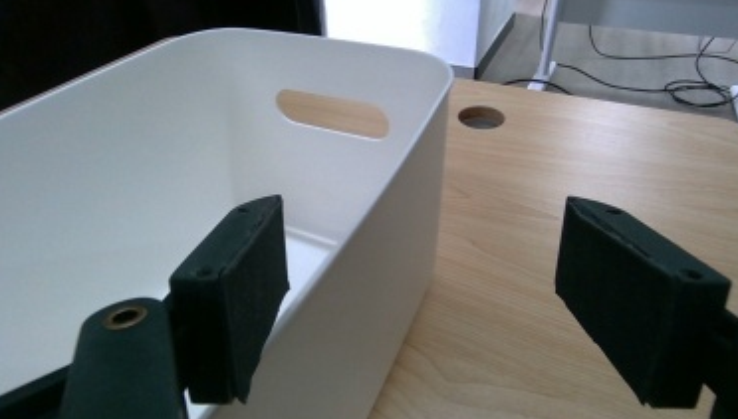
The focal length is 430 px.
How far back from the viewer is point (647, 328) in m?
0.071

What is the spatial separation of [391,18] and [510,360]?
1886 mm

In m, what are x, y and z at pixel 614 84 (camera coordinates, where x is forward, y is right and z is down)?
(1.768, 1.038, -0.529)

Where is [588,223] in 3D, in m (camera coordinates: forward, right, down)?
(0.087, 0.045, 0.003)

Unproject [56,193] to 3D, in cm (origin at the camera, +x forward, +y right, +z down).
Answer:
(23.2, -16.5, -0.8)

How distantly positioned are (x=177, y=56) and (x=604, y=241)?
277mm

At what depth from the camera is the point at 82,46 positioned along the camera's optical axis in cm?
125.9

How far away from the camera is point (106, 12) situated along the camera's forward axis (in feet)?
4.228

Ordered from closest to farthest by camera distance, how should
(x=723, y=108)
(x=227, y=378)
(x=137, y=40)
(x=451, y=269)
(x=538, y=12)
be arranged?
(x=227, y=378) < (x=451, y=269) < (x=137, y=40) < (x=723, y=108) < (x=538, y=12)

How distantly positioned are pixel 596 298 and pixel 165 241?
0.280m

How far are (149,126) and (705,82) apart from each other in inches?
85.57

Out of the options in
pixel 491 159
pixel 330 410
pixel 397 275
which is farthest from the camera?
pixel 491 159

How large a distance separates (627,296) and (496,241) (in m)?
0.250

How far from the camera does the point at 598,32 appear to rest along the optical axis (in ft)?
7.073

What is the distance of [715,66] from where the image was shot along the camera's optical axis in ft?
5.995

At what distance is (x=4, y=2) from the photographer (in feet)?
3.533

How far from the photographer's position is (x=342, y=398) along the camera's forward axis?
6.93 inches

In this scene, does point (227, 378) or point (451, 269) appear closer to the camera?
point (227, 378)

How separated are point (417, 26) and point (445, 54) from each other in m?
0.171

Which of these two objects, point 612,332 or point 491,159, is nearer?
point 612,332

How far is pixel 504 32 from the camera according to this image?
2.152 m

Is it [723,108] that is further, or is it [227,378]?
[723,108]

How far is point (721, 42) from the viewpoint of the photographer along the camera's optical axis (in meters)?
1.965
